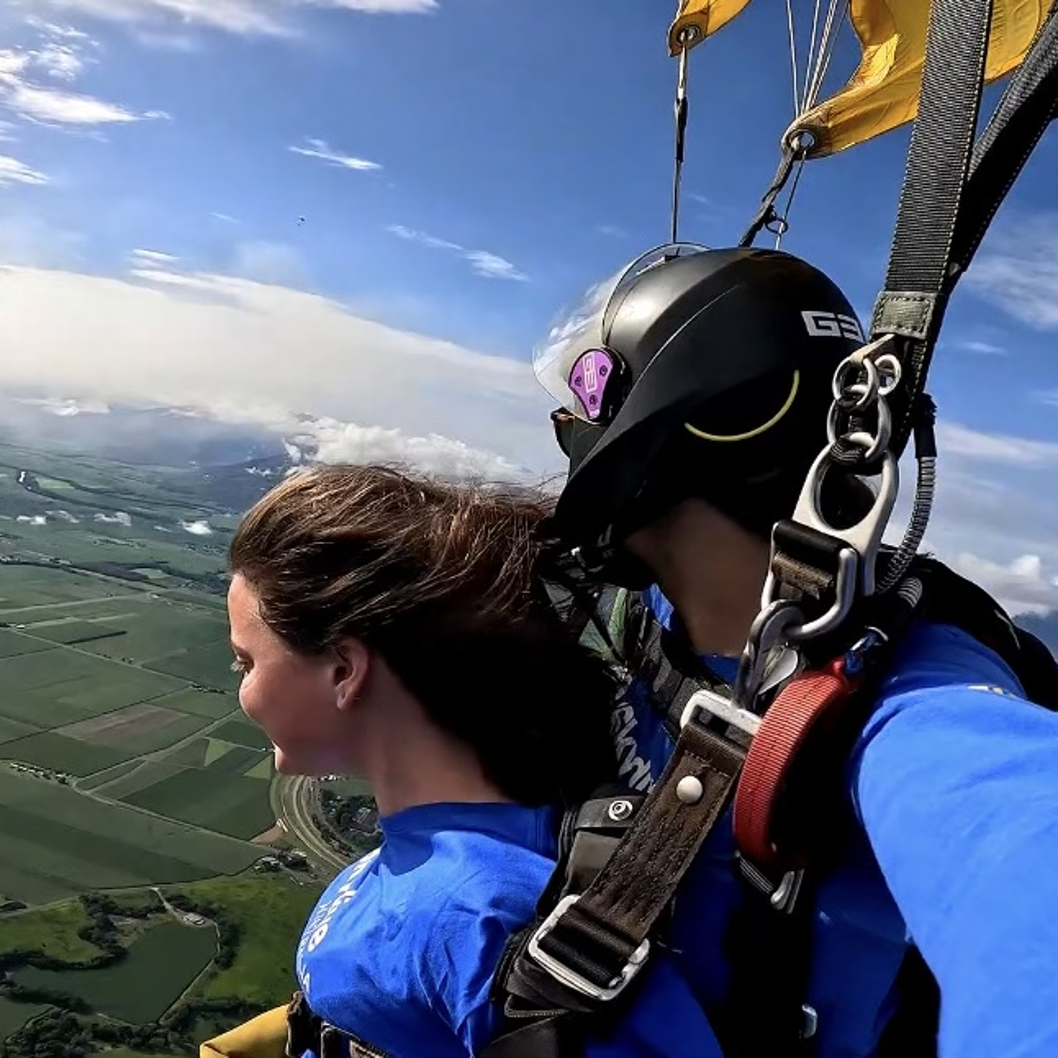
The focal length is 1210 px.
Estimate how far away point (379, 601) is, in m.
1.009
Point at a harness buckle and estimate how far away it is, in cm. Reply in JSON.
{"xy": [575, 975], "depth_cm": 78.1}
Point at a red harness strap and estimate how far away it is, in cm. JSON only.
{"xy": [780, 760], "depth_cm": 68.1}
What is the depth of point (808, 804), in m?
0.706
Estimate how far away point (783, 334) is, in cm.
94.3
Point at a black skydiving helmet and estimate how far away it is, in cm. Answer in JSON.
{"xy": [691, 390], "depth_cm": 94.7}
